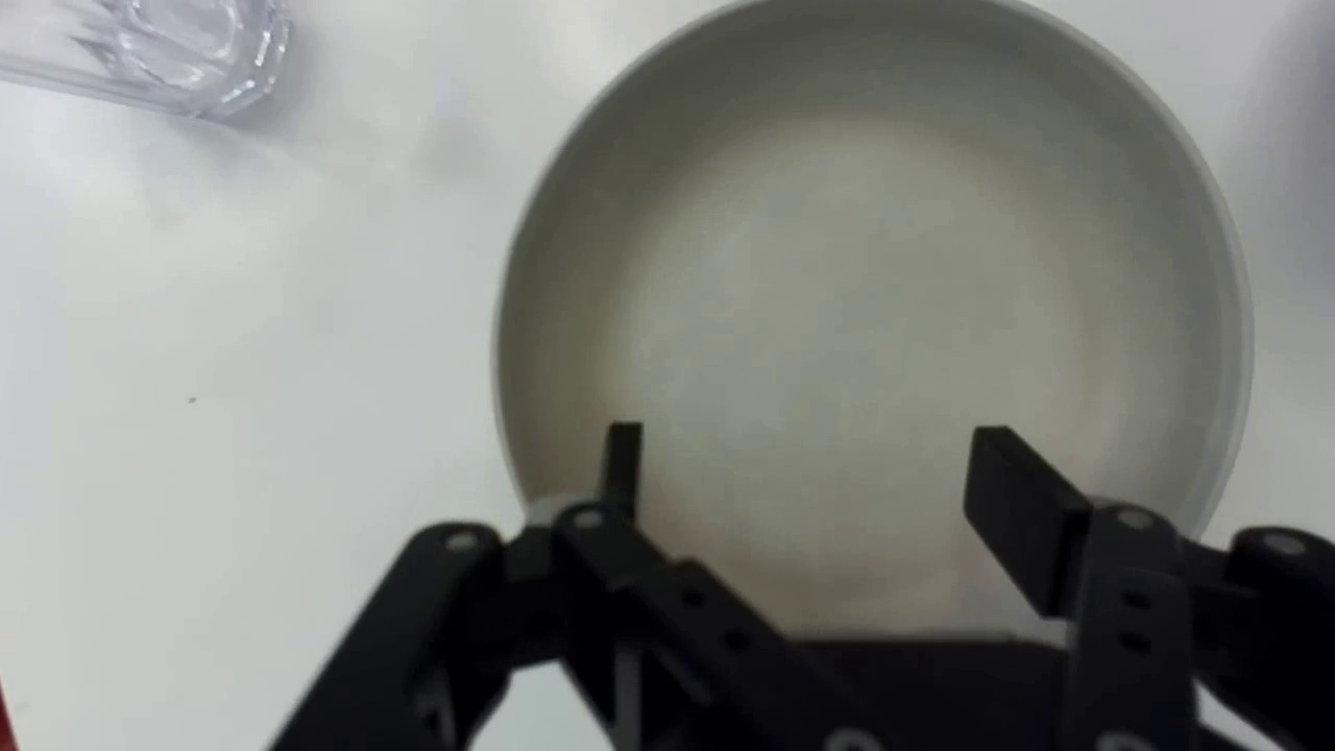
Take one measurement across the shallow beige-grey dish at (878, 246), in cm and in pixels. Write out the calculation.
Actual size ≈ 23.2 cm
Edge pixels: (499, 316), (1249, 316)
Size in pixels = 1249 - 499 = 750 px
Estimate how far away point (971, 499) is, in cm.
16.4
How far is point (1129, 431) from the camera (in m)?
0.25
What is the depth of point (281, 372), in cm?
30.2
